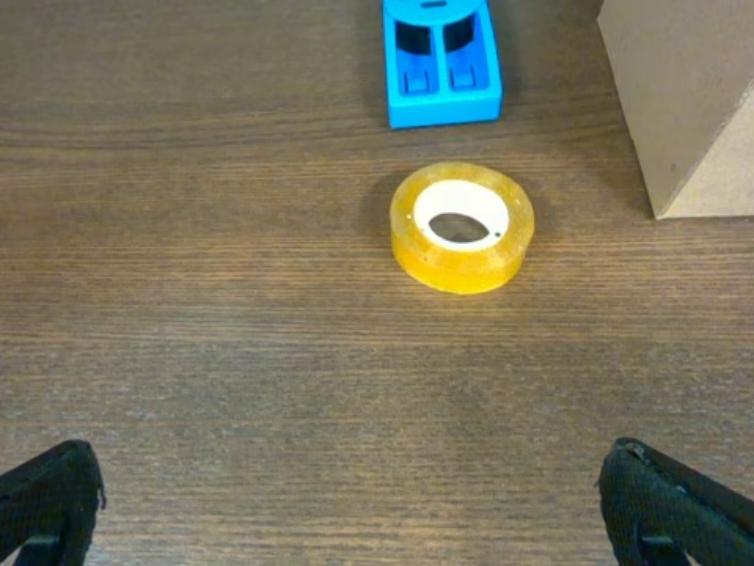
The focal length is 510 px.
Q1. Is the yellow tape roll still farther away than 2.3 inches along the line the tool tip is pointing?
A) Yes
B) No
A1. A

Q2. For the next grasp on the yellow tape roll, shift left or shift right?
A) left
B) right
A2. B

